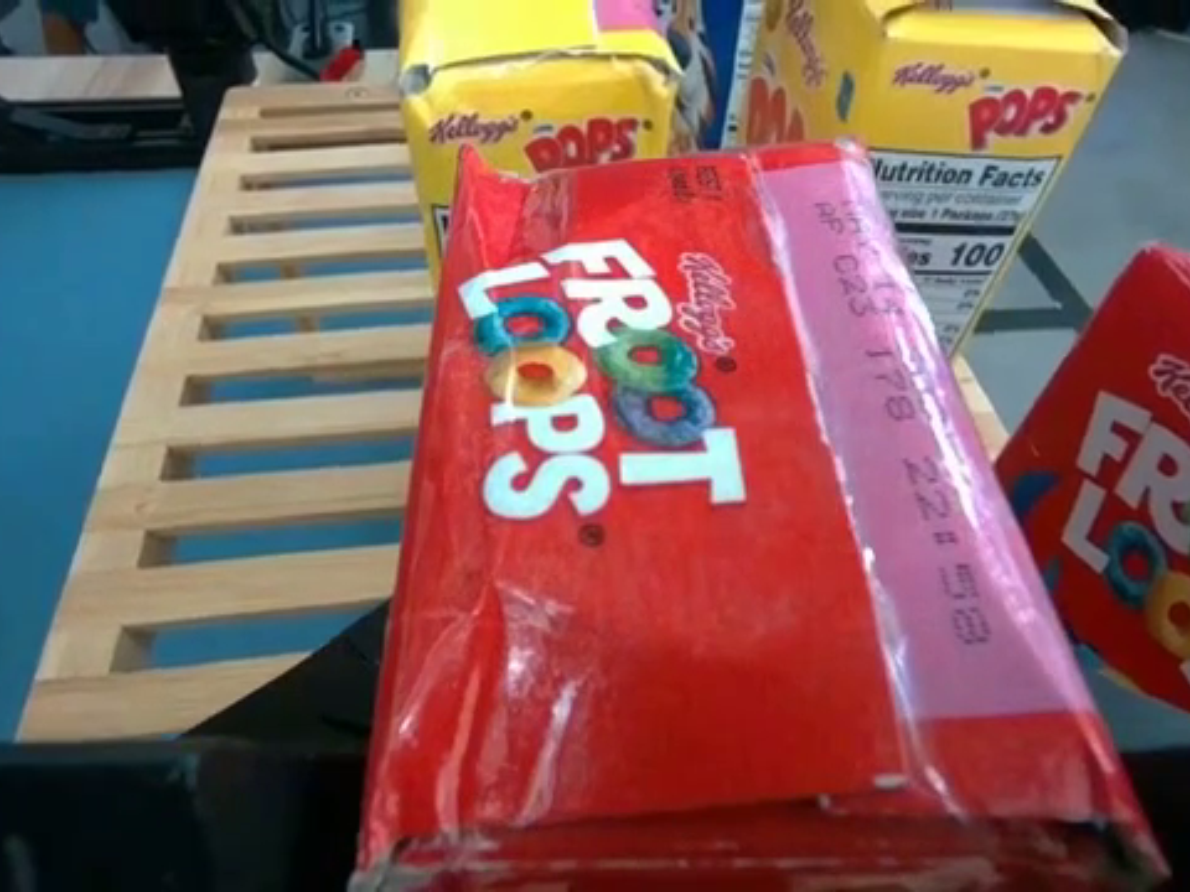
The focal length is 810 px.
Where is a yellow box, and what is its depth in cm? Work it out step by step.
Pixel: (539, 78)
Endpoints: (410, 141), (675, 100)
Apparent size = √((675 - 410)² + (141 - 100)²) = 268 px
Real size ≈ 4.0 cm
Depth = focal length · real size / apparent size = 810 · 4.0 / 268 = 12.1 cm
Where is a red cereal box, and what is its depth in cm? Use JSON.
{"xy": [732, 682], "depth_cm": 5.7}
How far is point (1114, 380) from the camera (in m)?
0.098
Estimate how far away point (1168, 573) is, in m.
0.093
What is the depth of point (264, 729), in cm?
6.0
